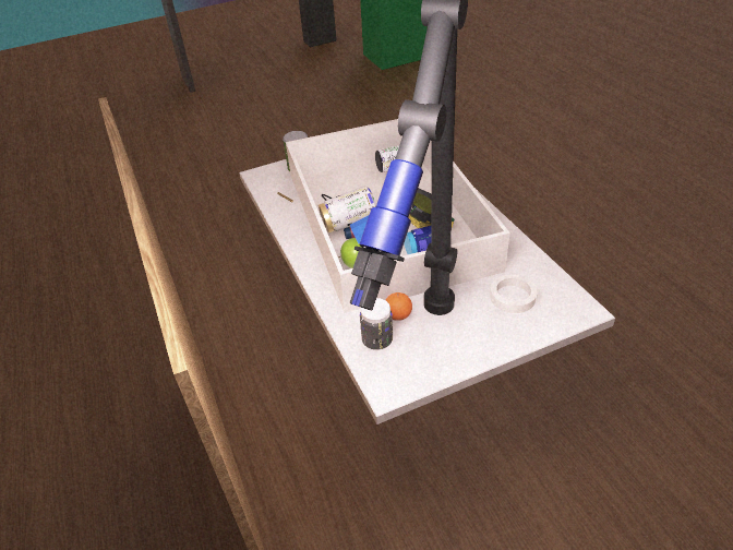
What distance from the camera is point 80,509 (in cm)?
190.6

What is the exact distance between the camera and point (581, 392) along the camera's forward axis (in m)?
2.141

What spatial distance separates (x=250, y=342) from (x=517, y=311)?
1.312 meters

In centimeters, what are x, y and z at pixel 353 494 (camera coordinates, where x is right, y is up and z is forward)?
(-3.9, -68.6, 190.0)

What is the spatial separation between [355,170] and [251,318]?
933mm

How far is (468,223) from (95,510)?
1.459 m

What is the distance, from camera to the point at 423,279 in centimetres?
140.3

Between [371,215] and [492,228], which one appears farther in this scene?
[492,228]

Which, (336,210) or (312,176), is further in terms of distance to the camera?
(312,176)

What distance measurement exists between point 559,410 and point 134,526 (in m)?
1.424

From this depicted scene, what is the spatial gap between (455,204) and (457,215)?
0.117 feet

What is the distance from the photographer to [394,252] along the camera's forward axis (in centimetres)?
86.4

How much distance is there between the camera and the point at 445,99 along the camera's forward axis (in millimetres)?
1013

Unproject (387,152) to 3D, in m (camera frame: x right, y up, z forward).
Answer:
(0.062, 0.357, 1.772)

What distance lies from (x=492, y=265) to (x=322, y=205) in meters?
0.437

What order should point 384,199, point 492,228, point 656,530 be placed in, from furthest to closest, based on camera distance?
point 656,530 > point 492,228 > point 384,199

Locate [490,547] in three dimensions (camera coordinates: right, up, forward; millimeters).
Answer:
(356, -783, 1763)

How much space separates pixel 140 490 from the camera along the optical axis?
6.377 feet

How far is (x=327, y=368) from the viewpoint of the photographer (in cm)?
227.6

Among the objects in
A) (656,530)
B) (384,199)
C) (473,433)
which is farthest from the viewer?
(473,433)

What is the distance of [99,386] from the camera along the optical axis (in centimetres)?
226.4

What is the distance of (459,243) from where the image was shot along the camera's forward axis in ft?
4.493
